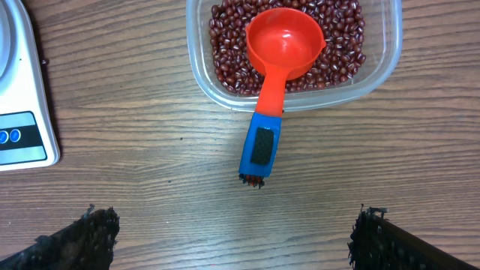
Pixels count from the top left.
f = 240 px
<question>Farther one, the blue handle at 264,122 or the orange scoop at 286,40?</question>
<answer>Probably the orange scoop.</answer>
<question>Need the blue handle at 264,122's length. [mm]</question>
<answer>43 millimeters, roughly.</answer>
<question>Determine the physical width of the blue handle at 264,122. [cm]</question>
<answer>It's about 2.2 centimeters across.</answer>
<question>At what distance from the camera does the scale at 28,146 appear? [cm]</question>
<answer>Its depth is about 26.4 centimeters.</answer>
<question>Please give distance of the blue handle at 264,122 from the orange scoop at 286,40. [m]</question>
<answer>0.096 meters or so.</answer>
